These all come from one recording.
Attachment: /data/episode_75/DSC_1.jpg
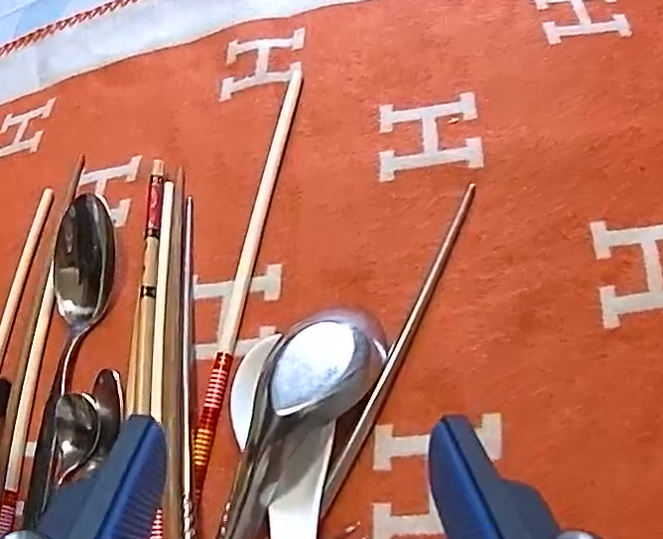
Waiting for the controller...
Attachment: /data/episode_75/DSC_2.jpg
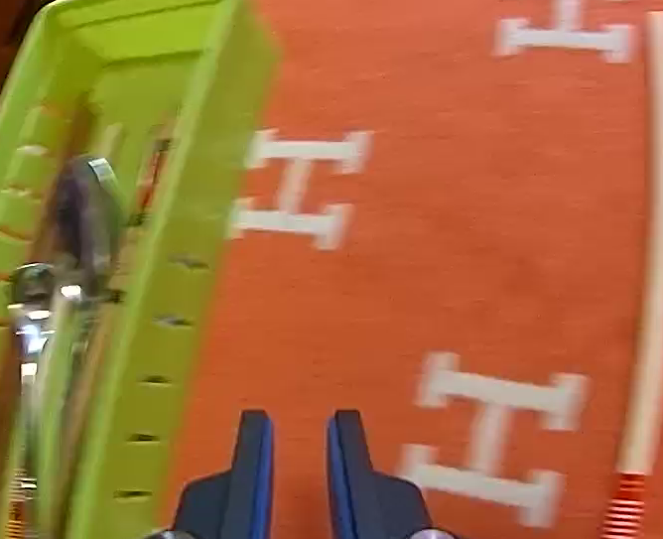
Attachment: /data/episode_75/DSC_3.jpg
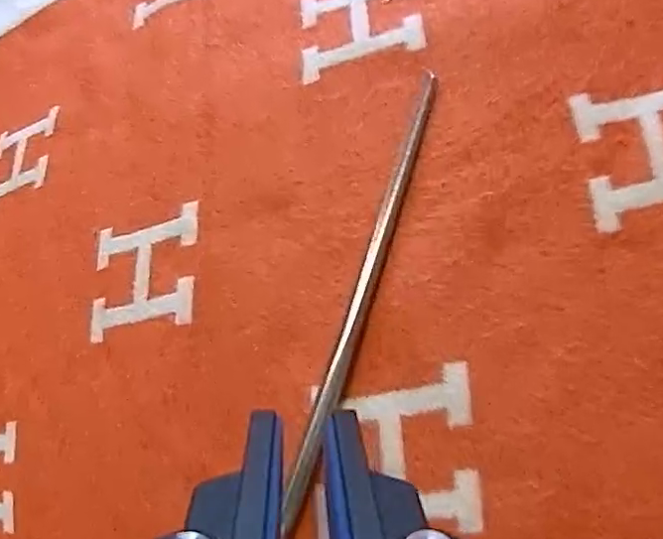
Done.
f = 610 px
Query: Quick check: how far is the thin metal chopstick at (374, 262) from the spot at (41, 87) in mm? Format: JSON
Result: {"result_mm": 211}
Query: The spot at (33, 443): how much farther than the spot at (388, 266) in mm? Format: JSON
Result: {"result_mm": 32}
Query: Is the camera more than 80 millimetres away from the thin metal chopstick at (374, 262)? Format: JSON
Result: {"result": true}
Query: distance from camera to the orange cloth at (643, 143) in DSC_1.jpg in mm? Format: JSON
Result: {"result_mm": 237}
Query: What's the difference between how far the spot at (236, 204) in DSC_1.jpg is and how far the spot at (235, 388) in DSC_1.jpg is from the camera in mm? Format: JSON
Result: {"result_mm": 51}
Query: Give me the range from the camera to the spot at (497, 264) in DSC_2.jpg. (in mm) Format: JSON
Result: {"result_mm": 184}
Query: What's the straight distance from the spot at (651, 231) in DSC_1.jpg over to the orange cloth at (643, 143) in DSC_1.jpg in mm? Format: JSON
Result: {"result_mm": 44}
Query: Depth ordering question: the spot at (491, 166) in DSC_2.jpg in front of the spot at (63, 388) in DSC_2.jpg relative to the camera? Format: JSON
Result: {"result": true}
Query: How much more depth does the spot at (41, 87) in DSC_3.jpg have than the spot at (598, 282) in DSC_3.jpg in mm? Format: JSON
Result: {"result_mm": 126}
